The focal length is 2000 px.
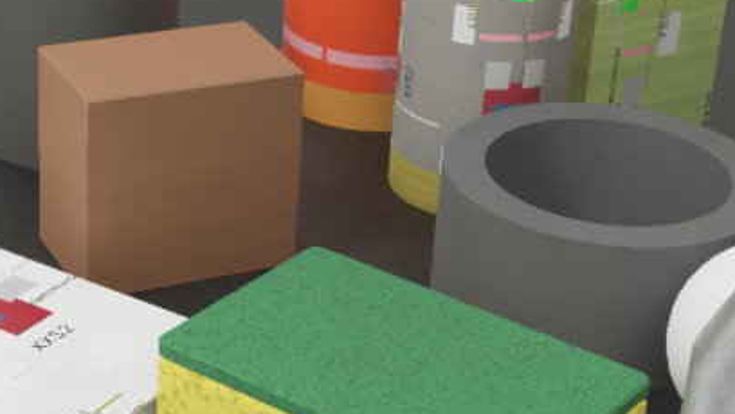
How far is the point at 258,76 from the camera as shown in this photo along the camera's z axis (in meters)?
0.612

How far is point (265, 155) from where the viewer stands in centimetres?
62.4

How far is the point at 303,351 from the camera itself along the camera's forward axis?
0.536 meters

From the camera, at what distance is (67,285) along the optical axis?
1.966 feet

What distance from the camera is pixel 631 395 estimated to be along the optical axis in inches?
20.84

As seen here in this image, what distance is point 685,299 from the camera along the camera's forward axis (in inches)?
21.93

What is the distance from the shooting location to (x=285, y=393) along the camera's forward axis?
517mm

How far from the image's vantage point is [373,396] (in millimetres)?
519

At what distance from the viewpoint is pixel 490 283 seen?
1.946ft
